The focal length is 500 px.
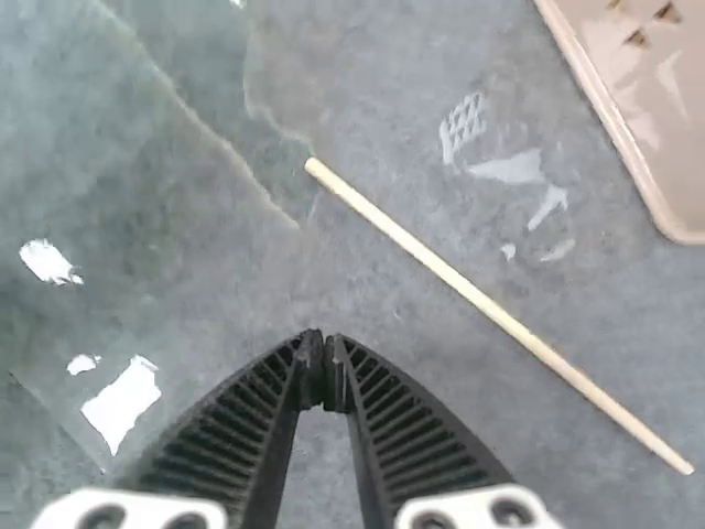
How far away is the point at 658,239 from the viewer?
21.7 centimetres

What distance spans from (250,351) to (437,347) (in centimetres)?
7.3

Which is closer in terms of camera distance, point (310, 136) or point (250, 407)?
point (250, 407)

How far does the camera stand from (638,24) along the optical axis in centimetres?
18.1

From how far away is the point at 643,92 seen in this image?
0.634 feet

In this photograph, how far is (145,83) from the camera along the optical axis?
0.198m

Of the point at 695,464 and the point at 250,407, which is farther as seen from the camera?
the point at 695,464

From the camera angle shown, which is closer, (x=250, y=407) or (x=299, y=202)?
(x=250, y=407)

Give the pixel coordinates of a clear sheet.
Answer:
(165, 165)

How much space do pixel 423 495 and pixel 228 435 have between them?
36 millimetres

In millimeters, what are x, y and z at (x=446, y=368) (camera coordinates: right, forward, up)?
(39, 196, -43)

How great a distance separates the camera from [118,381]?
18.0 cm

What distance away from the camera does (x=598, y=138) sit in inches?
8.68

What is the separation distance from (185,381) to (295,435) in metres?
0.045

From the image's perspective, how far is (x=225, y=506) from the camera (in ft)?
0.249

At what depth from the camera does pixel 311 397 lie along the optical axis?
116 millimetres

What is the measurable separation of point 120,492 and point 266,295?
0.118m

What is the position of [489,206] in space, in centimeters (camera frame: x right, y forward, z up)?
(6.0, 21.0, 2.2)
